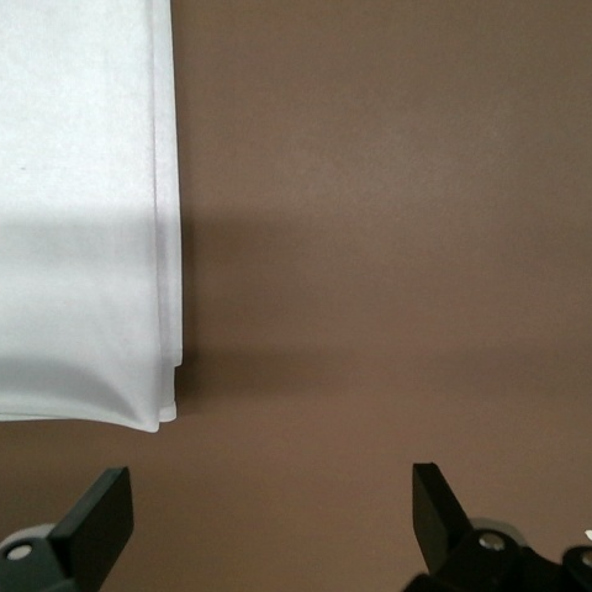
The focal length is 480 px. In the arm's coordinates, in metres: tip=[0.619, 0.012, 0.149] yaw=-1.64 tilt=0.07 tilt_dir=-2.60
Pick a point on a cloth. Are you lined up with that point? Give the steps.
Cloth: pixel (46, 249)
Going straight down, the gripper lands at: (276, 348)
Gap right in the image ≈ -0.137 m
Gap up in the image ≈ 0.068 m
Image right, in the arm's axes = (cos(yaw), sin(yaw)) = (cos(-1.64), sin(-1.64)) = (-0.069, -0.998)
Image up, in the arm's axes = (-sin(yaw), cos(yaw)) = (0.998, -0.069)
Move = gap right · image right + gap up · image up = -0.137 · (-0.069, -0.998) + 0.068 · (0.998, -0.069) = (0.077, 0.132) m
Goal = tip + move = (0.619, 0.012) + (0.077, 0.132) = (0.696, 0.144) m
Length of the move = √(0.077² + 0.132²) = 0.153 m
Lined up (within 0.02 m)? 0.153 ≥ 0.02, so no
